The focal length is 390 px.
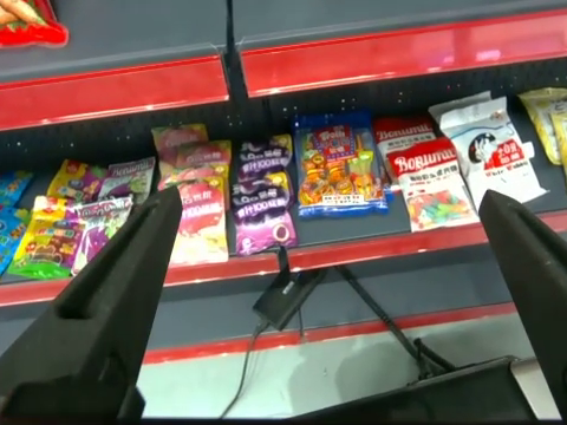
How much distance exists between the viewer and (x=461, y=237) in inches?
27.03

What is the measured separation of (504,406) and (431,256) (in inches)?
32.79

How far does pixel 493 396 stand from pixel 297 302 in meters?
0.756

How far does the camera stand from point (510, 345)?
1.008 m

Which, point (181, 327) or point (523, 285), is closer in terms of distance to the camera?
point (523, 285)

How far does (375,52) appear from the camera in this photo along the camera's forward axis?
345 mm

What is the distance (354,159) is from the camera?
0.732 meters

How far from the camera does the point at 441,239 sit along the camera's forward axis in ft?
2.251

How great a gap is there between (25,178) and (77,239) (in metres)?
0.246

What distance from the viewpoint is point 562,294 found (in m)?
0.081

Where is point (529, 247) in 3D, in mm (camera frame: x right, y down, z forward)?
(63, 9, 94)

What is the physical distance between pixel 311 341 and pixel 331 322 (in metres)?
0.073

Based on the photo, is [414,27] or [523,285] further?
[414,27]

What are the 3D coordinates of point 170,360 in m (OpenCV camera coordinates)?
(-0.297, 0.395, 1.029)

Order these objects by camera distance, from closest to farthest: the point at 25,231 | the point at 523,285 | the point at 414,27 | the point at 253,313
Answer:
1. the point at 523,285
2. the point at 414,27
3. the point at 25,231
4. the point at 253,313

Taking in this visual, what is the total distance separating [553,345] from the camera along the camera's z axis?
8.6cm

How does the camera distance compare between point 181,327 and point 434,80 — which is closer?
point 434,80

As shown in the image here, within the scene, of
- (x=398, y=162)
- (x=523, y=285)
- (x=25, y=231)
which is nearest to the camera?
(x=523, y=285)

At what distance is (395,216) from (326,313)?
43.3cm

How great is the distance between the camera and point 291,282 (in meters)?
1.026

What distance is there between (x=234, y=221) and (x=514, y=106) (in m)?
0.638

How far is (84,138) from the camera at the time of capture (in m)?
0.856

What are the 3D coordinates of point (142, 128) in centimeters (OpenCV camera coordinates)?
(-29.8, -17.8, 83.8)
